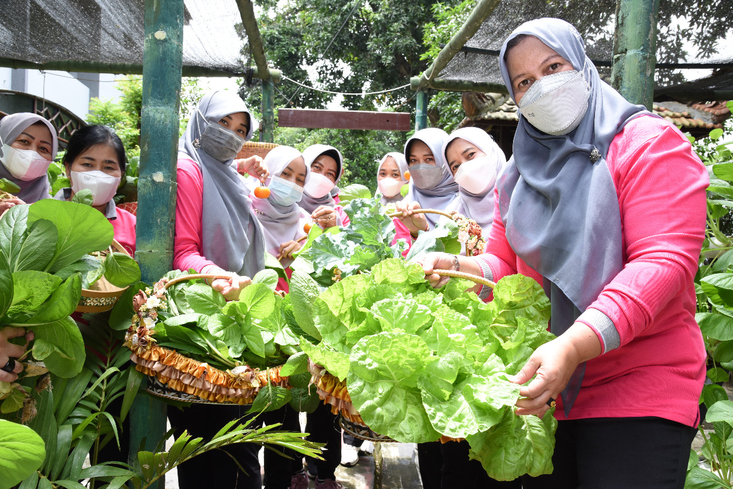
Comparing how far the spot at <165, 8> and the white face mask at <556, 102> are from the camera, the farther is the spot at <165, 8>.
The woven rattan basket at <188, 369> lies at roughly four feet from the camera.
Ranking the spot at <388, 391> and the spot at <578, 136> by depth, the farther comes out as the spot at <578, 136>.
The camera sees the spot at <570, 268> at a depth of four feet.
